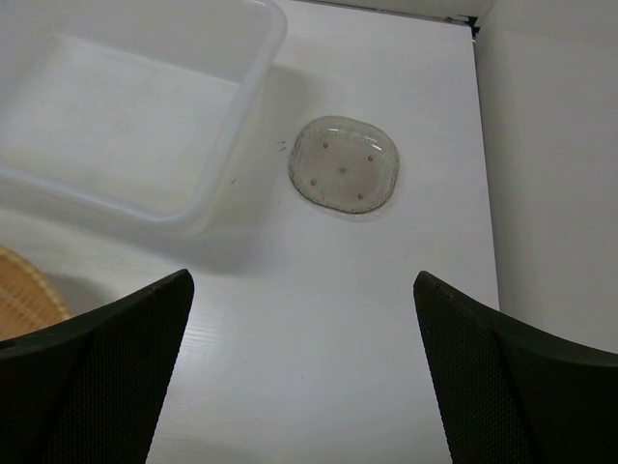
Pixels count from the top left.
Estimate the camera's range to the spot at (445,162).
About 0.533m
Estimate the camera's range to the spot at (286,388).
About 0.412m
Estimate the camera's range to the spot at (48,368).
About 0.069m
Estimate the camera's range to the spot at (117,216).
About 0.350m
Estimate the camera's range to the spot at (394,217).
About 0.496m
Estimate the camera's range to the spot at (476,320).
About 0.093m
